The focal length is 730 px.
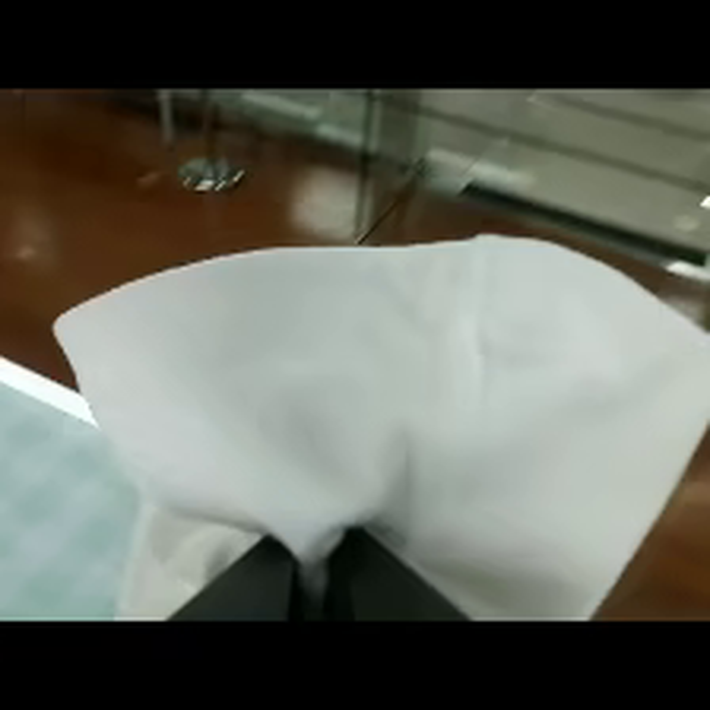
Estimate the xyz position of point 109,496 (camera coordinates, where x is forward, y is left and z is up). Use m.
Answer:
(0.826, 0.226, -0.116)

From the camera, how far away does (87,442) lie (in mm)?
884

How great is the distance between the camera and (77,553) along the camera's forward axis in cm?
76.8

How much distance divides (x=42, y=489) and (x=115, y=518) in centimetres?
9.7

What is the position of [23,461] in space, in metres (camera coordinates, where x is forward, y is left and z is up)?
(0.856, 0.335, -0.079)

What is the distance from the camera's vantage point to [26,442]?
877 mm

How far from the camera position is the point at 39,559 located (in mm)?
760

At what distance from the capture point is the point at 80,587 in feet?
2.423

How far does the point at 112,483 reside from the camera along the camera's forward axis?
2.757 feet

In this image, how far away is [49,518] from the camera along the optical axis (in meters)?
0.799

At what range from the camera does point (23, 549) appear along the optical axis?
2.515 ft

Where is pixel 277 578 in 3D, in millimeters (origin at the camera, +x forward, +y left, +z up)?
(155, 7, -39)

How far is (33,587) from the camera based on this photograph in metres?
0.736
